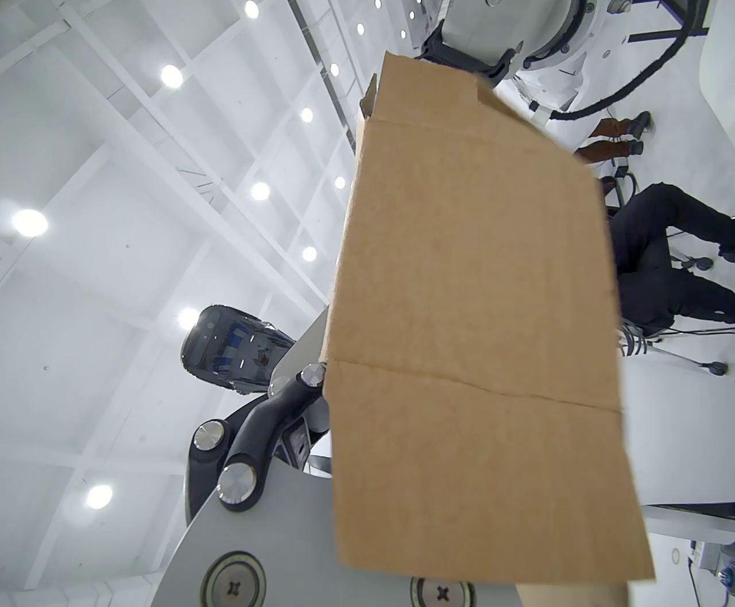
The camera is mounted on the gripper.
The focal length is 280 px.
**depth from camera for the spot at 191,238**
436.6 centimeters

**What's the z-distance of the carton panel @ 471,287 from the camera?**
6.9 centimeters

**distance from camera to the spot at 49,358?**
324.7 centimeters

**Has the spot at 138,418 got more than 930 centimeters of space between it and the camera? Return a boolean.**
False

